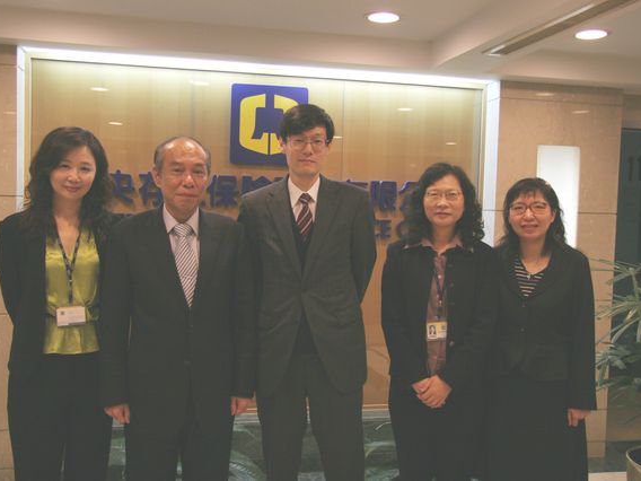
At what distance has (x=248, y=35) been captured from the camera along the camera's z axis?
4239 millimetres

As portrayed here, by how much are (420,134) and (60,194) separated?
3.25 metres

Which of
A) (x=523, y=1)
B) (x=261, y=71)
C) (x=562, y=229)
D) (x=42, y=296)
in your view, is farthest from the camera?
(x=261, y=71)

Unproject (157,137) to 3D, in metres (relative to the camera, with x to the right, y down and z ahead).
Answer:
(-1.23, -0.78, 4.64)

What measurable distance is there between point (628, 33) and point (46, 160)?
3.69 metres

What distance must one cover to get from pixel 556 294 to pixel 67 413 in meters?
2.11

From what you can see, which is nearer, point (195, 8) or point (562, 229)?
point (562, 229)

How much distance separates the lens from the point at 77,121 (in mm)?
4530

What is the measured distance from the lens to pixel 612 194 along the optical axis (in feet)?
16.5

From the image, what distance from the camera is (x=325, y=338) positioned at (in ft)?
8.33

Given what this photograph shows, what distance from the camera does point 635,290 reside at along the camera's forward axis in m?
3.08

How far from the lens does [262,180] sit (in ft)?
15.7

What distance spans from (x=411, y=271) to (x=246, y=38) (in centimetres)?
232

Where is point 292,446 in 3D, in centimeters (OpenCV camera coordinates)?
(-12, 87, 262)

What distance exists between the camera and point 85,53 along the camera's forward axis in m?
4.43

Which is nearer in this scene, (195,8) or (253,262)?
(253,262)

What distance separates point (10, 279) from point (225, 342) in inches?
35.8

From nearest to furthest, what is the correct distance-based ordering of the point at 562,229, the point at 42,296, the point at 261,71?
the point at 42,296 < the point at 562,229 < the point at 261,71

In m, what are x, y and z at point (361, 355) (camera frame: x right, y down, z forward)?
(0.18, 0.49, 2.64)

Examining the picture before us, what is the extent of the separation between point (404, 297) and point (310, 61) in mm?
2265

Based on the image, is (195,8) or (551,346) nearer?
(551,346)

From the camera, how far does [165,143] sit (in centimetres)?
246

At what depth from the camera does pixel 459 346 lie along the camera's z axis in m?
2.68
